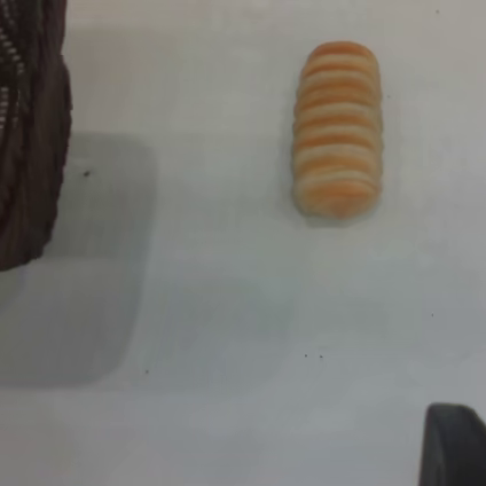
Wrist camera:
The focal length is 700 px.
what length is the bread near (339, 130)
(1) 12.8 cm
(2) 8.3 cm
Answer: 1
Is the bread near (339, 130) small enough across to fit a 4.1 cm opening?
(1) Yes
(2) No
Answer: 2
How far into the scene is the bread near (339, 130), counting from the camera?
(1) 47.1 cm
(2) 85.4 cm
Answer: 1
